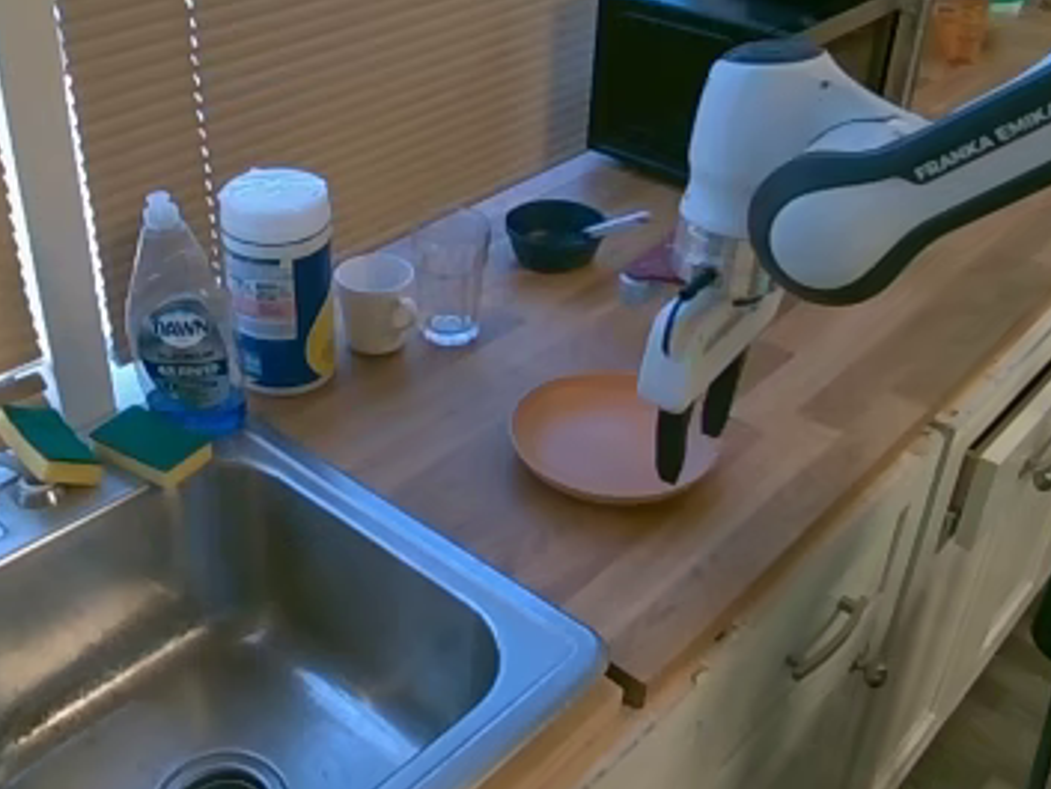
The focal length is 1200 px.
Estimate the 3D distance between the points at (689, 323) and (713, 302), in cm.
3.3
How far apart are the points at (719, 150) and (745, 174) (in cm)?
2.5
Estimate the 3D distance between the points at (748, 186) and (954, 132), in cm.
17.0
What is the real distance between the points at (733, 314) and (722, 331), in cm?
2.4
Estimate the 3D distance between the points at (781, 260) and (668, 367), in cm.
14.3
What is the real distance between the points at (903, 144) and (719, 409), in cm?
36.4
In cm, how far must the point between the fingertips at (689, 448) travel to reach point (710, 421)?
4.1
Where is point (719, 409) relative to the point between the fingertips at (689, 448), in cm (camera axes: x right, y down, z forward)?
2.9, -3.2, 1.5
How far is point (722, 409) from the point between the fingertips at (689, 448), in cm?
4.6
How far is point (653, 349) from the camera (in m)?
0.877
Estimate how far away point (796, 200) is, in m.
0.741
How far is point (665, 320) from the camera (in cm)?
85.3
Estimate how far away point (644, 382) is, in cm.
88.9
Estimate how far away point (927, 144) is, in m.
0.697
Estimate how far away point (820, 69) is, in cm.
80.9
